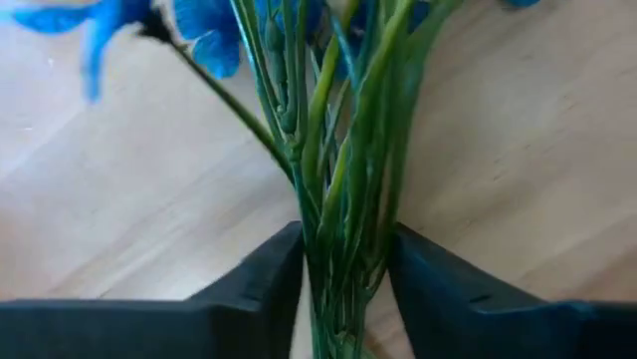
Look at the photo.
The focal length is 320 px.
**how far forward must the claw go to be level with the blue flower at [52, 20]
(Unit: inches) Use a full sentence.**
In the gripper's forward direction, the gap from the tips to the blue flower at [52, 20] measures 1.2in.

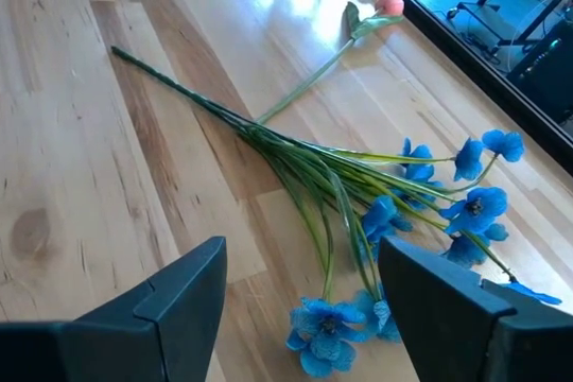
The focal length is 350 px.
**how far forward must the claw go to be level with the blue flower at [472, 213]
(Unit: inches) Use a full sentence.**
In the gripper's forward direction, the gap from the tips to the blue flower at [472, 213] measures 3.0in.

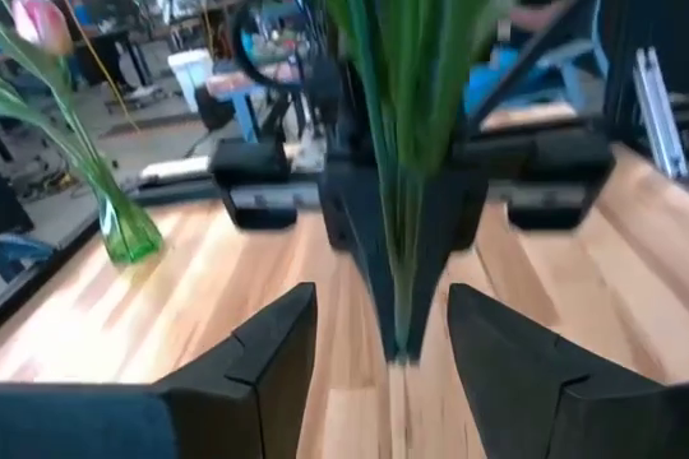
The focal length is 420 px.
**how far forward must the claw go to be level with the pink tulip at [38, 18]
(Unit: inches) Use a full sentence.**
In the gripper's forward direction, the gap from the tips to the pink tulip at [38, 18] measures 10.8in.

